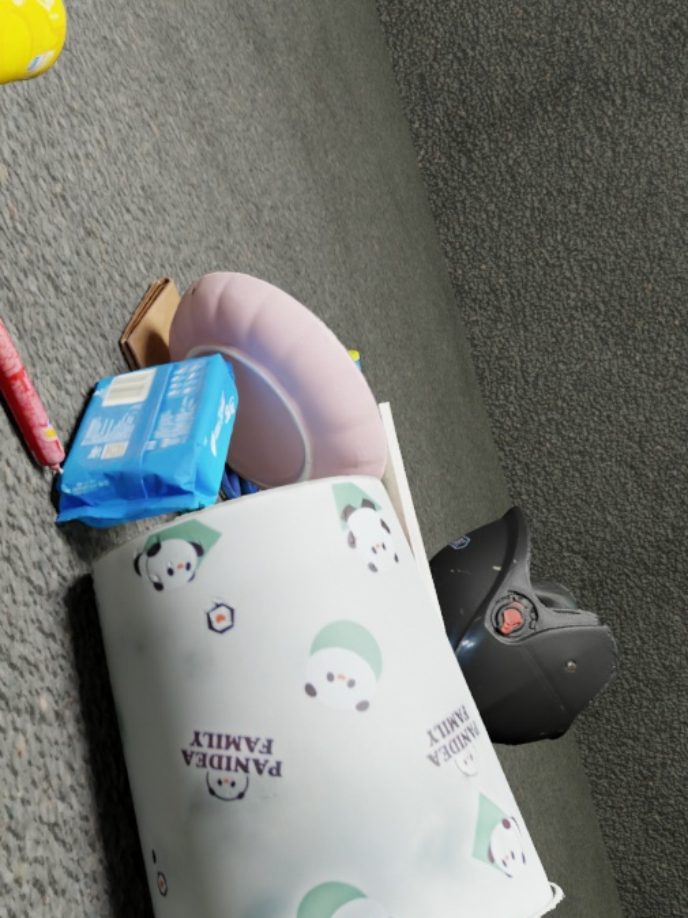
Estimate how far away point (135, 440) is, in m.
0.750
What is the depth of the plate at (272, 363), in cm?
86.9
